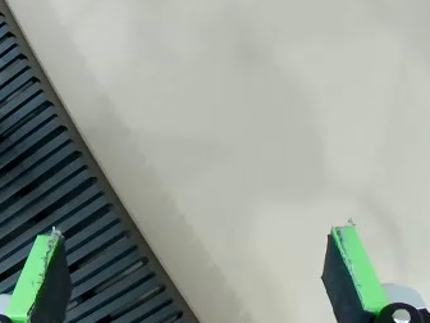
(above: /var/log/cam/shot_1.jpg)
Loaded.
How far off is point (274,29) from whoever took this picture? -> 248 mm
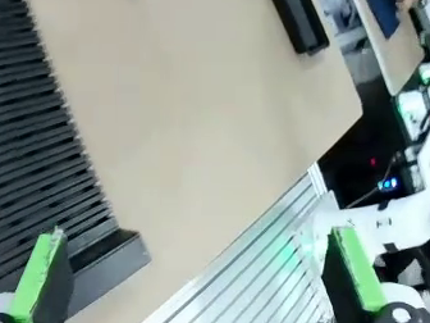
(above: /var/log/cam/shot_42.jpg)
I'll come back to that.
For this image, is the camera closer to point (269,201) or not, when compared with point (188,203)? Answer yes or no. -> No
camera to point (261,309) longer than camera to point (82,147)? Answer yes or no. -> Yes
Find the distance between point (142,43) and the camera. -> 542 mm
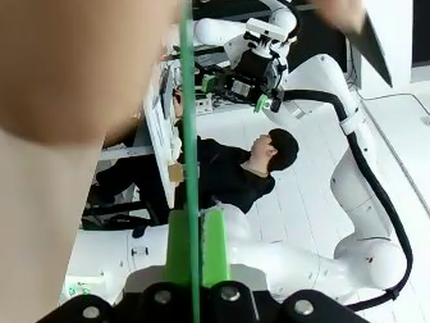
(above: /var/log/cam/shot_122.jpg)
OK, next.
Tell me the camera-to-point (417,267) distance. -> 3081 mm
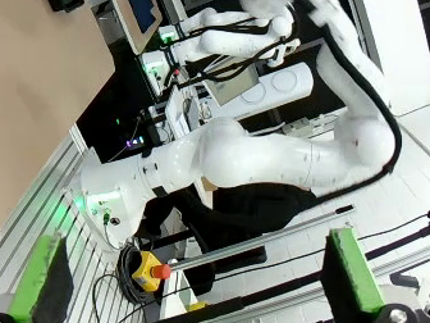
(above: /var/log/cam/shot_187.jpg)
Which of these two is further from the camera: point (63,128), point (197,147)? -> Point (197,147)
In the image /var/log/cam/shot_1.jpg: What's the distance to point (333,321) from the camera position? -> 242 mm
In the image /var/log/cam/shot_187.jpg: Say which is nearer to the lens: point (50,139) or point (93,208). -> Point (50,139)
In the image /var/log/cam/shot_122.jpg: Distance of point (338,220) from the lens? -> 3704 mm
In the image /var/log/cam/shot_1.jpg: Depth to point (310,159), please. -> 246 mm
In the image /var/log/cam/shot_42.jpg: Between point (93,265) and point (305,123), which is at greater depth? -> Point (305,123)
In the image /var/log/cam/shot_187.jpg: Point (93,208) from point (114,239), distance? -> 99 mm
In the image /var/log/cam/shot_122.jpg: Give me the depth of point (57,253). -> 588 mm
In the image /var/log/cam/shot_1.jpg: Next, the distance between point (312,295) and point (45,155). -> 162 mm
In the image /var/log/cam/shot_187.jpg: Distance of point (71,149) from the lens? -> 1056 mm
